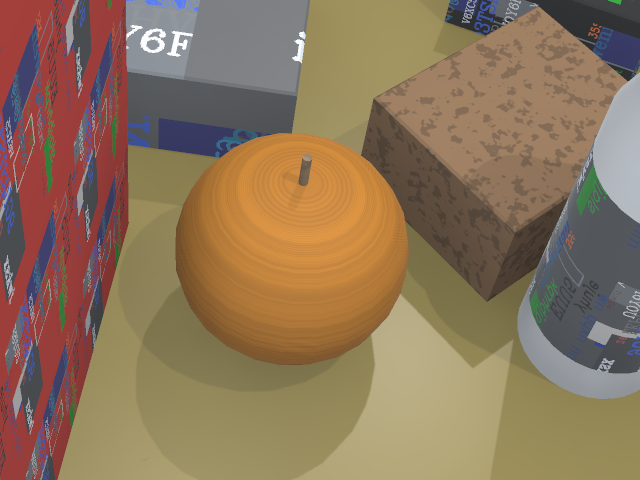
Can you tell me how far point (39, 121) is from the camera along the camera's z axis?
0.236 m

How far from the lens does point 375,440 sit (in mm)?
350

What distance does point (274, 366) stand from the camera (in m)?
0.360

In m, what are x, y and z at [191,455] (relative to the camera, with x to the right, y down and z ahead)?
(-0.035, 0.059, 0.341)

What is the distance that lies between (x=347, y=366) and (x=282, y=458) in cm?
3.5

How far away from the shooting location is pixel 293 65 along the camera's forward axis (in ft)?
1.252

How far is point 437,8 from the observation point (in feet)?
1.494

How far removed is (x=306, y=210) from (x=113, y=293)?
0.078 m

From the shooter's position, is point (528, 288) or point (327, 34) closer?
point (528, 288)

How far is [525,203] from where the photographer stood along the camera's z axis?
0.358 m

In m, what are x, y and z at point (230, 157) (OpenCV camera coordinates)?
(-0.024, -0.022, 0.336)

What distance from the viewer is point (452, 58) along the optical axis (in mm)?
388

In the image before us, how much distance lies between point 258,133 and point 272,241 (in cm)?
8.1

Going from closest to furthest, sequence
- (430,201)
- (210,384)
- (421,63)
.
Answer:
(210,384)
(430,201)
(421,63)

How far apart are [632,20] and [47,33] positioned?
9.79 inches

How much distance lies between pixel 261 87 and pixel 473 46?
70 millimetres

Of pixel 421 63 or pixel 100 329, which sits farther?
pixel 421 63

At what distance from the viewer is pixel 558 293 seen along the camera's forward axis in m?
0.344

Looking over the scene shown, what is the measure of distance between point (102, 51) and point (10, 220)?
74mm

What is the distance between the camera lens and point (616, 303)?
12.94 inches

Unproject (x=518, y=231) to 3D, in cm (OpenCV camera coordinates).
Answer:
(5.6, -0.2, 35.3)

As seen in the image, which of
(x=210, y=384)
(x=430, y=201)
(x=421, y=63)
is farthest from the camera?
(x=421, y=63)

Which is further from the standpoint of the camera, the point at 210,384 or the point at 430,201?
the point at 430,201
